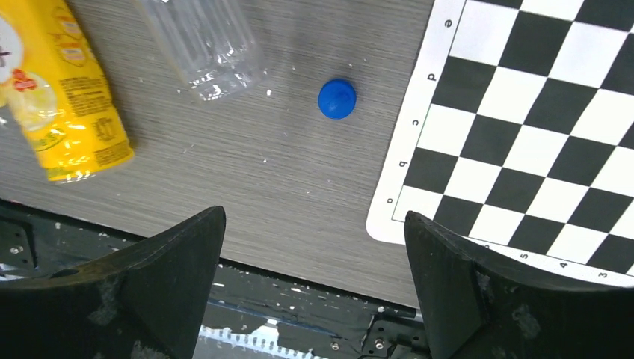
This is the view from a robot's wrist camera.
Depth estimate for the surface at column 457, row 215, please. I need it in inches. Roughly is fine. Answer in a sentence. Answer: The surface at column 457, row 215 sits about 12 inches away.
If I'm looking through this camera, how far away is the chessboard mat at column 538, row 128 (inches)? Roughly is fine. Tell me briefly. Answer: Maybe 10 inches.
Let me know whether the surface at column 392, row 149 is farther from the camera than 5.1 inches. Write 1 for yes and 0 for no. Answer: 1
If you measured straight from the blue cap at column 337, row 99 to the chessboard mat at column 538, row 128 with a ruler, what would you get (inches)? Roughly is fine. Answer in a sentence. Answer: I'd say 6 inches.
